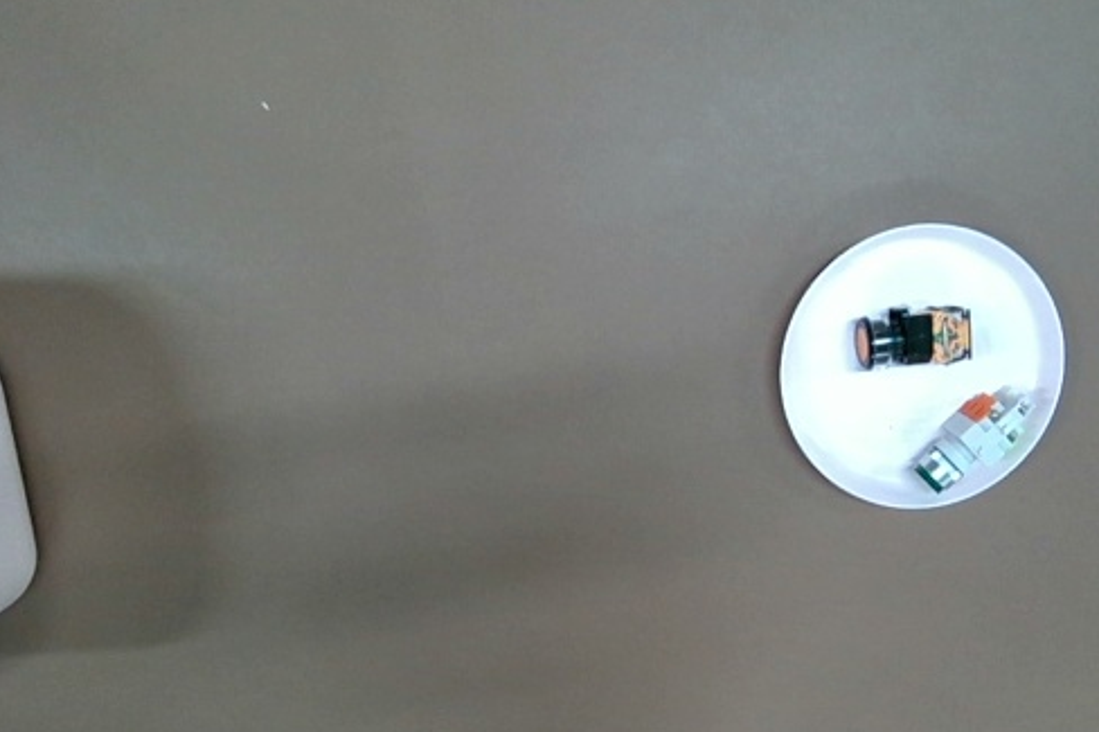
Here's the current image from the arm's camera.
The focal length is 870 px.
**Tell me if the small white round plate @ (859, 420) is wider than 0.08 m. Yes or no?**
yes

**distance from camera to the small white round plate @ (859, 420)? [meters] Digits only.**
0.582

